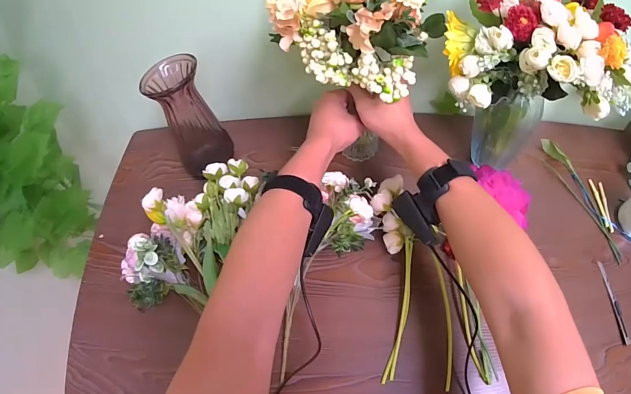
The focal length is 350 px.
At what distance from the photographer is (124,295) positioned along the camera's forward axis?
1.671 feet

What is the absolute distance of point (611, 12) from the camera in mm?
241

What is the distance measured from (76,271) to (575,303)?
36.53 inches

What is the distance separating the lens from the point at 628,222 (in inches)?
17.66

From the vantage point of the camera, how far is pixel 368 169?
0.572 metres

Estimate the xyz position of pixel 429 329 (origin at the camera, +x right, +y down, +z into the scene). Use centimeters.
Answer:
(15.1, 18.1, 42.8)

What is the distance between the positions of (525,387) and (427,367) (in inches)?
8.14

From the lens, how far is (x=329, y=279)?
487mm

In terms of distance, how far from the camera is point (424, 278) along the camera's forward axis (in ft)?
1.526

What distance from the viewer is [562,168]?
53.6 cm

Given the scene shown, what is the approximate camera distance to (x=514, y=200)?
1.455 ft

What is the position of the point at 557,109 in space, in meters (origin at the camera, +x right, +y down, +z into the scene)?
(0.508, -0.190, 0.585)

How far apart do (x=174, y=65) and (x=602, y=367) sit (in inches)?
32.54

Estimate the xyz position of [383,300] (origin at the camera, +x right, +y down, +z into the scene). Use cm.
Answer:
(9.3, 14.4, 45.9)

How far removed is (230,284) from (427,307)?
0.289 m

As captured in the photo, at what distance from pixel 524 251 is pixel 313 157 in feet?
0.832

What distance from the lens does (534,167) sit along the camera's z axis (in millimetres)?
544
